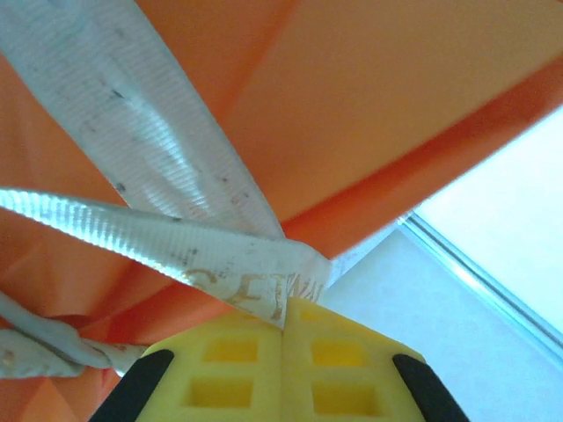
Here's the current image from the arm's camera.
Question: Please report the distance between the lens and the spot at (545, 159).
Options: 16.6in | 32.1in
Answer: 16.6in

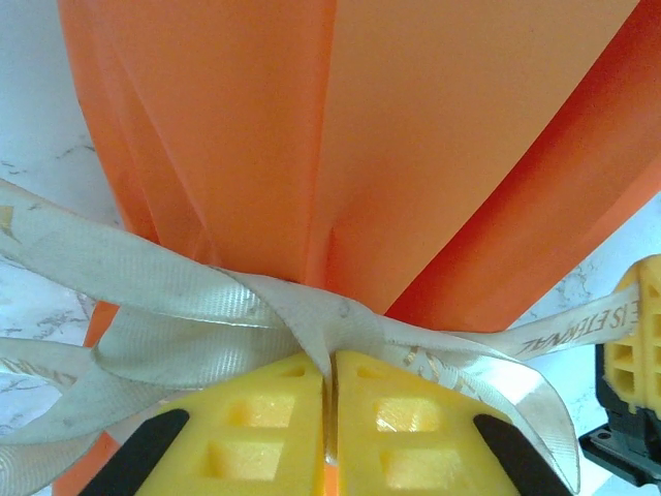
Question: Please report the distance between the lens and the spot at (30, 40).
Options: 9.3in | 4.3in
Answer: 4.3in

